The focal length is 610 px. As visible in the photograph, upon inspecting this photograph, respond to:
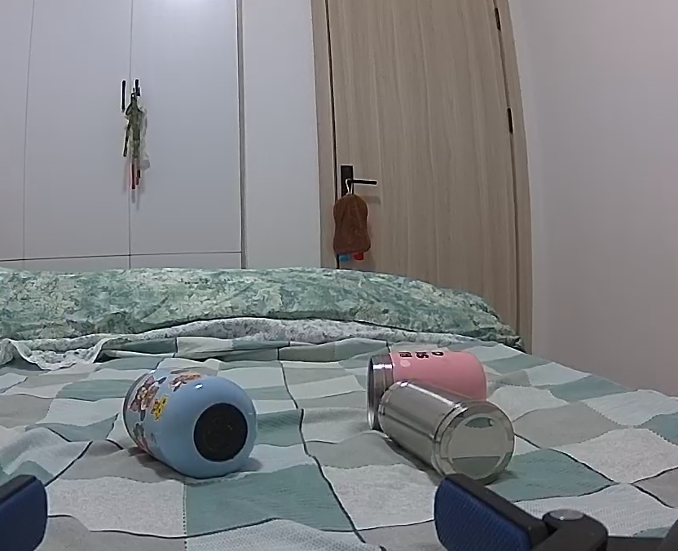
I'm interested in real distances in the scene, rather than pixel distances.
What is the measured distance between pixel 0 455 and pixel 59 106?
6.959ft

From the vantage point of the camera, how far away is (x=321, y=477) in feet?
1.37

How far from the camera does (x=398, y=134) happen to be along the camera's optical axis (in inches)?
96.70

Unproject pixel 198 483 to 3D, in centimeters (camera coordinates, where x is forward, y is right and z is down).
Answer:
(41.6, -10.0, 15.1)

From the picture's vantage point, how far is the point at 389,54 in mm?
2458

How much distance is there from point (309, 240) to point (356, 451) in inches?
75.15

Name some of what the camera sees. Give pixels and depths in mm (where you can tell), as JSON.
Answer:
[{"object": "pink cup", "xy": [429, 373]}, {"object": "wooden door", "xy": [416, 129], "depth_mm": 2475}, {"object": "checked bedspread", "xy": [261, 544], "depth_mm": 306}, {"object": "blue cup", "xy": [192, 426], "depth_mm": 427}, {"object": "white wardrobe", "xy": [50, 72], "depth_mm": 2165}, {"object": "steel cup", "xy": [441, 430], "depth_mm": 419}]

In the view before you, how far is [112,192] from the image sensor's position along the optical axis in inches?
87.16

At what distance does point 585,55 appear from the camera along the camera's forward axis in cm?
213.1

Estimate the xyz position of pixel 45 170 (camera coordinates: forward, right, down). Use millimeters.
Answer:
(2159, -1127, -430)

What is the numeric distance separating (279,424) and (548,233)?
7.047 ft

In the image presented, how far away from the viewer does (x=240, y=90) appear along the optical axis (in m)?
2.33

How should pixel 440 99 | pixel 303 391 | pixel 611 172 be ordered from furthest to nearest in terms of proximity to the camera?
pixel 440 99 > pixel 611 172 > pixel 303 391

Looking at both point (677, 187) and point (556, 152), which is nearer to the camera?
point (677, 187)

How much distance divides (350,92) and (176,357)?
5.568 ft

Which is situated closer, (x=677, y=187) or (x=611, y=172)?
(x=677, y=187)

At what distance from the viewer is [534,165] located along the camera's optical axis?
8.460 feet

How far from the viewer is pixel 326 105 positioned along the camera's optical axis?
2395 millimetres
